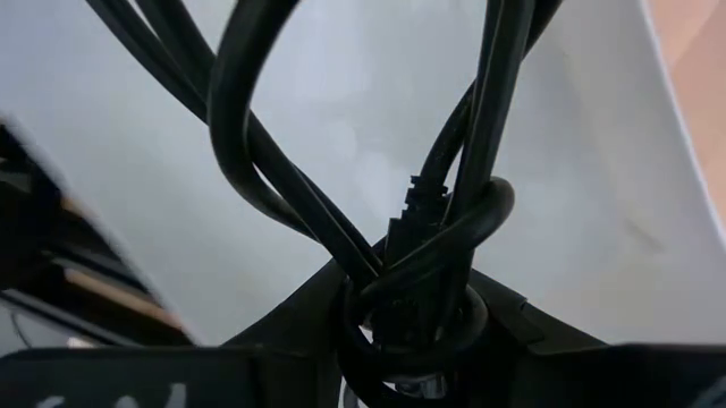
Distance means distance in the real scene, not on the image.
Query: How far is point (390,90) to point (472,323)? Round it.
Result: Around 4 inches, point to point.
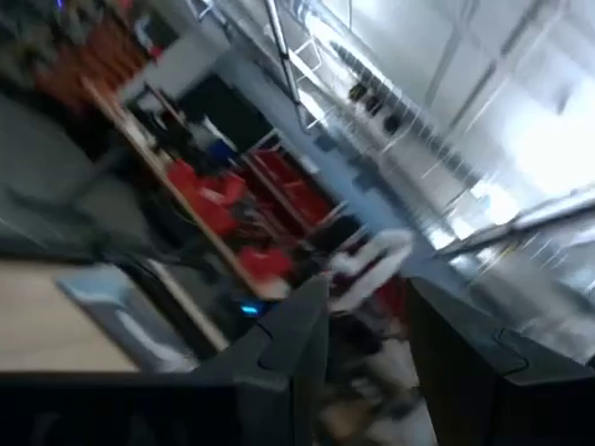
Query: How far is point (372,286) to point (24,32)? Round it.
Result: Around 144 inches, point to point.
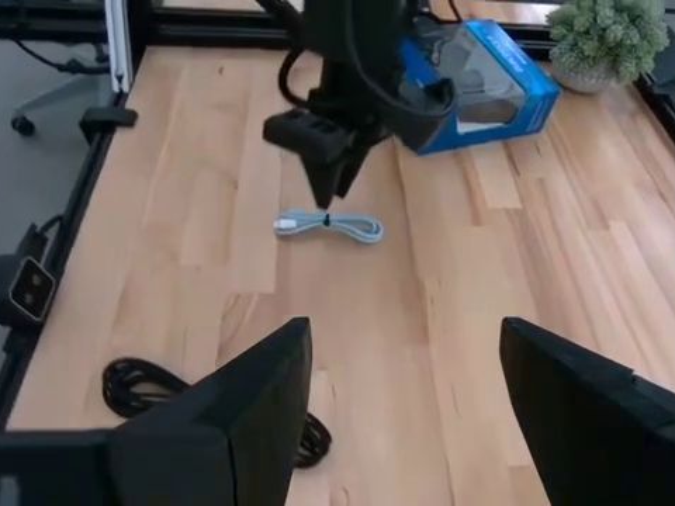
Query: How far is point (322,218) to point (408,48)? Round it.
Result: Around 11 inches, point to point.
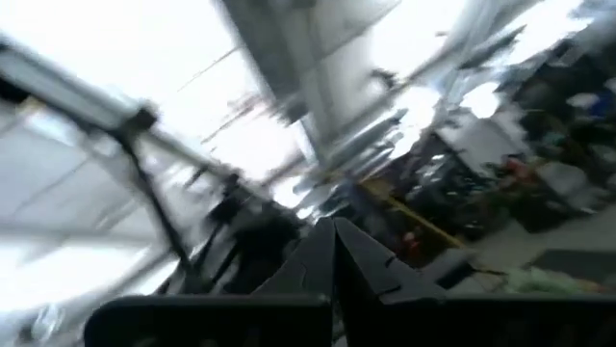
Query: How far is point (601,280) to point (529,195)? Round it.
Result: Around 99 inches, point to point.
